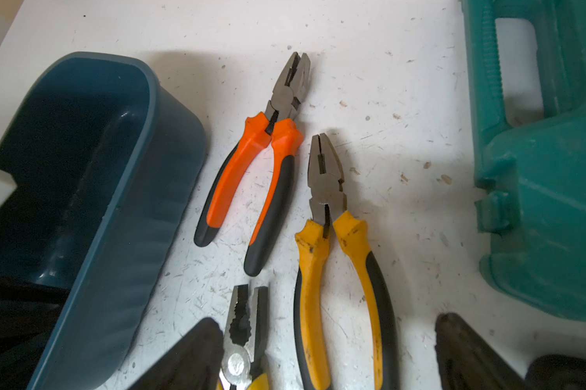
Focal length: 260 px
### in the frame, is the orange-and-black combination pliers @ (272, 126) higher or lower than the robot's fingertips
Higher

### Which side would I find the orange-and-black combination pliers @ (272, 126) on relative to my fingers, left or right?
Left

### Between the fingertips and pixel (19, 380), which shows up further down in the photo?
Pixel (19, 380)

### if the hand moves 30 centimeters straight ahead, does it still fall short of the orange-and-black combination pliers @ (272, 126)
No

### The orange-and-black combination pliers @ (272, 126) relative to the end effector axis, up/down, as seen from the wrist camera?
Up 3 centimeters

